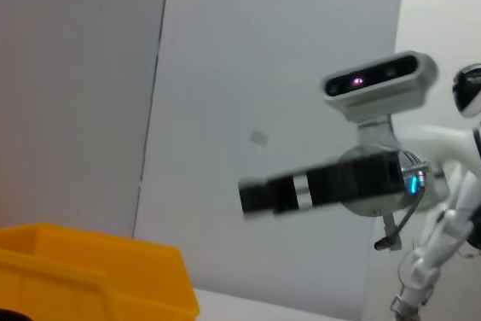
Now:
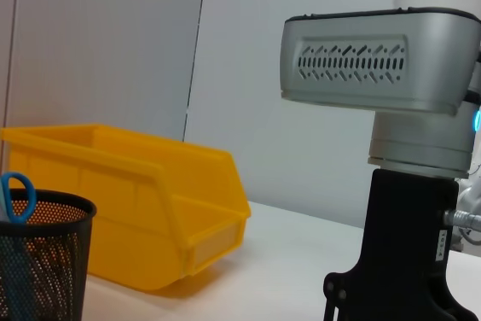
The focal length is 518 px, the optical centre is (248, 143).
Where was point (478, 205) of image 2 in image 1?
[431, 276]
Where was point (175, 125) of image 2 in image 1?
[125, 214]
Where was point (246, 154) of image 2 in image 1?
[198, 241]
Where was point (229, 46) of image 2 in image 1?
[180, 134]
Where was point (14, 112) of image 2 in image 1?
out of view
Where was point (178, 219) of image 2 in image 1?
out of view
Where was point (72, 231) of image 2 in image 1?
out of view
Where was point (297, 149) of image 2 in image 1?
[248, 234]
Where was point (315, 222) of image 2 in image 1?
[268, 310]
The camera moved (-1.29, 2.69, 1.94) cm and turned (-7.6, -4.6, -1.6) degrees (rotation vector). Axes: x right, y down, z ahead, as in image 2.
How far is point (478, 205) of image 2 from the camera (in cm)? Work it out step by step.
Match in image 1: (431, 276)
Lens distortion: small
Without the rotation = (431, 276) rotated by (7.6, 4.6, 1.6) degrees = (471, 213)
Parallax in y = 213 - 205 = 8 px, too small to triangulate
Estimated depth ~ 183.6 cm
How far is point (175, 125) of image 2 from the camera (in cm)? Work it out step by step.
Match in image 1: (125, 214)
Lens distortion: small
Without the rotation = (125, 214) rotated by (7.6, 4.6, 1.6) degrees = (168, 141)
Parallax in y = 141 - 125 = 16 px
Pixels from centre = 141 - 143 = -2 px
Depth = (focal length * move down - pixels from centre * move ahead) / parallax = (518 * 2.69 - (-2) * 1.94) / 16 = (1393.42 - (-3.88)) / 16 = 1397.3 / 16 = 87.3 cm
